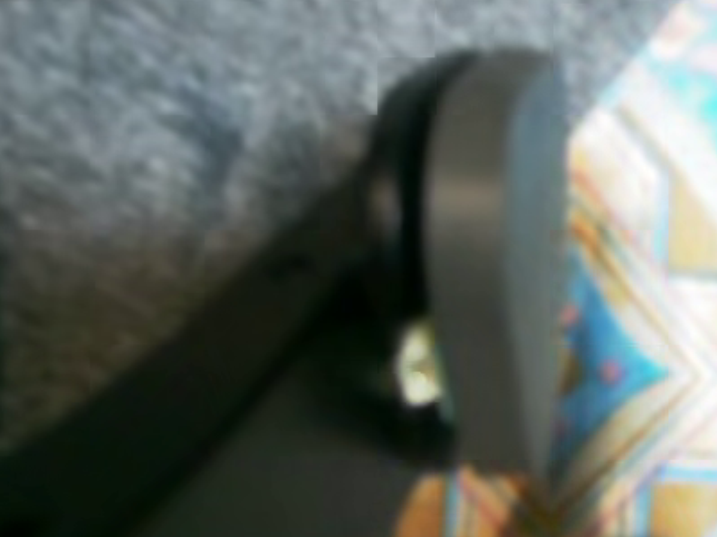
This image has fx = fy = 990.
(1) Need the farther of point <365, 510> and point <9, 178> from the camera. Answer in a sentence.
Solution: Between point <365, 510> and point <9, 178>, the greater distance from the camera belongs to point <9, 178>.
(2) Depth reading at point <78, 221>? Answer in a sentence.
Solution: Relative to the camera, point <78, 221> sits at a depth of 17.7 cm.
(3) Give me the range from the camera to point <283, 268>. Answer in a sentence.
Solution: In this image, the depth of point <283, 268> is roughly 9.2 cm.
